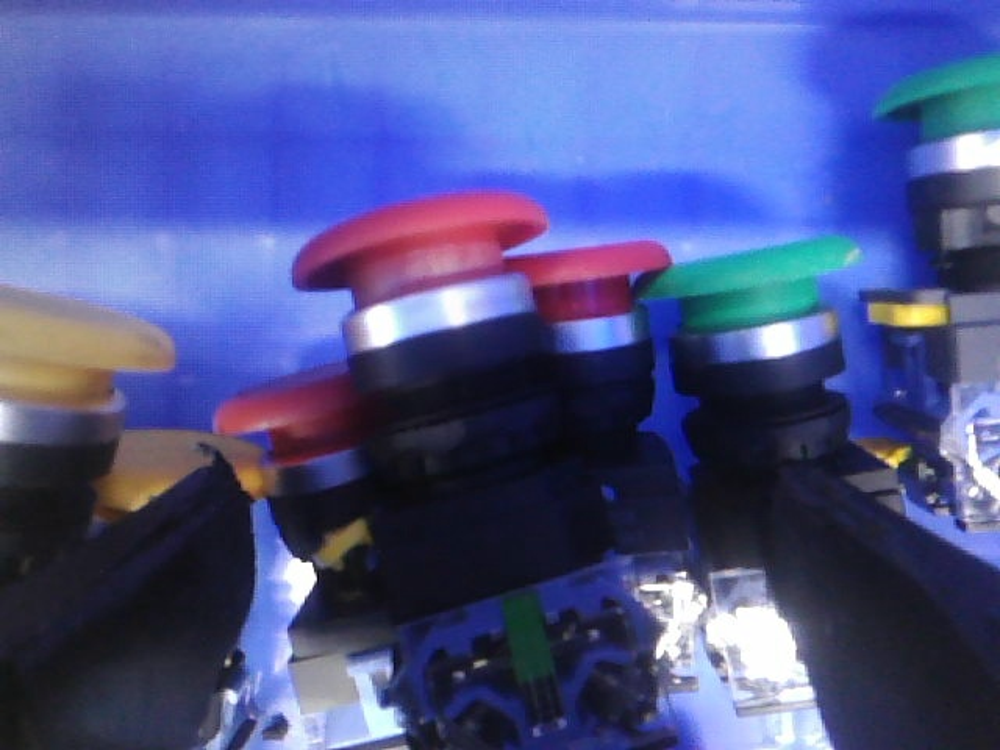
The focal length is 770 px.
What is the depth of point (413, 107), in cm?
15.8
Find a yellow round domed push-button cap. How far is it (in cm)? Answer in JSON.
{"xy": [64, 347], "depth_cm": 10.1}
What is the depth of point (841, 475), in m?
0.127
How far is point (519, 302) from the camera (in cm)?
10.7
